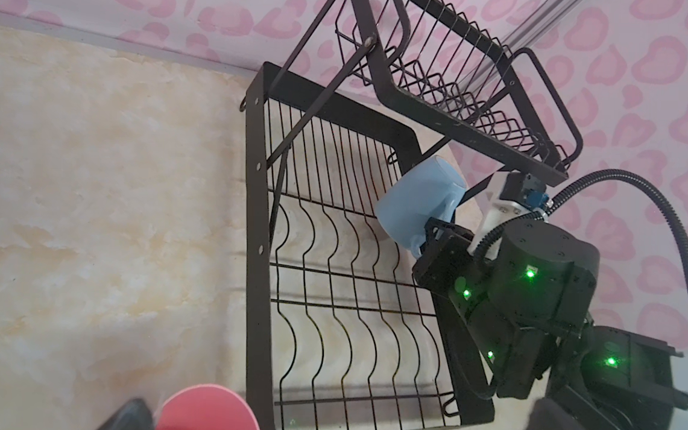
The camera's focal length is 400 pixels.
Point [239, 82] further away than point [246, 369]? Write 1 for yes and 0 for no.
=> 1
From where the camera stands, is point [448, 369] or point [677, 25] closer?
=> point [448, 369]
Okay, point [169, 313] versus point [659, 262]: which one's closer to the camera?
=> point [169, 313]
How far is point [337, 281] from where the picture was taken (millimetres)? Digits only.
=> 484
